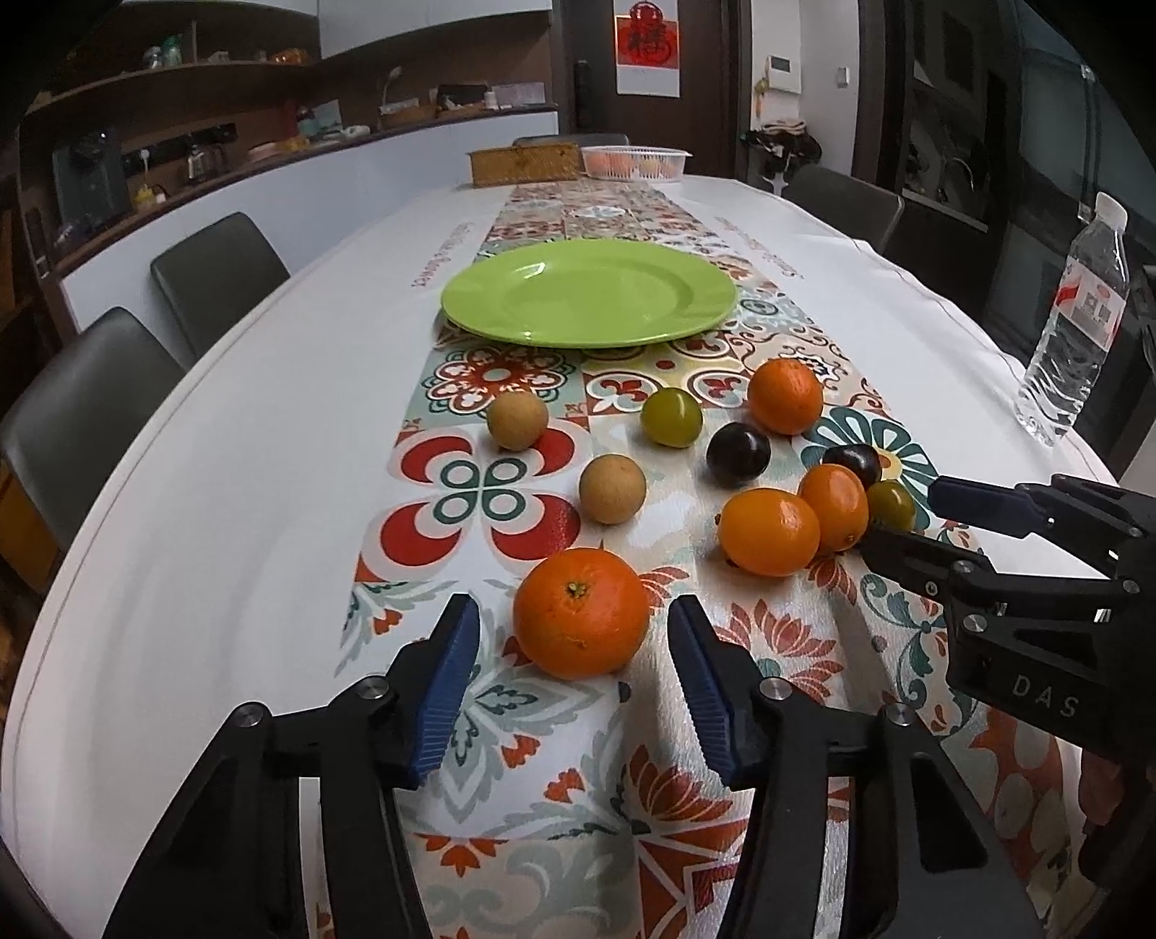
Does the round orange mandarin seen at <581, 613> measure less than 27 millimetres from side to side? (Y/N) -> N
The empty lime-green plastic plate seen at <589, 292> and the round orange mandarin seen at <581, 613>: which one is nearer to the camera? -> round orange mandarin
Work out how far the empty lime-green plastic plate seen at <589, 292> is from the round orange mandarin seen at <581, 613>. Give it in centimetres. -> 27.6
